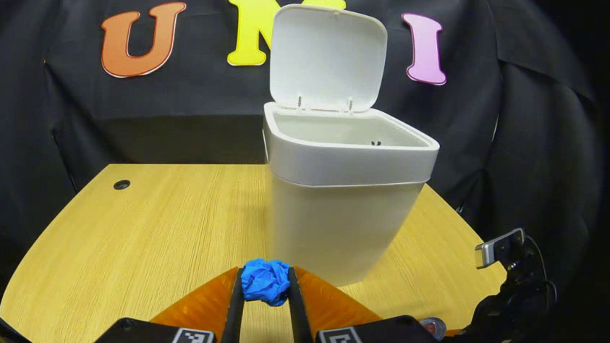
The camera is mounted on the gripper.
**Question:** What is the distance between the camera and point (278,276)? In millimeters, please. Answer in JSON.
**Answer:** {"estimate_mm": 132}

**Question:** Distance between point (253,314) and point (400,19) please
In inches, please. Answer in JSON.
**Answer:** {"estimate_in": 33.8}

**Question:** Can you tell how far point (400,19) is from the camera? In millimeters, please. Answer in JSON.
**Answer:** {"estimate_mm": 511}

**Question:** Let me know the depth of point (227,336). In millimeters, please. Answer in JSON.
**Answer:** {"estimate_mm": 65}

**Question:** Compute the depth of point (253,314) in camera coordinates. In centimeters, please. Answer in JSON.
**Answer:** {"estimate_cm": 25.8}

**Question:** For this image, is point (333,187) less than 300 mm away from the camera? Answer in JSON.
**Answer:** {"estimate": true}

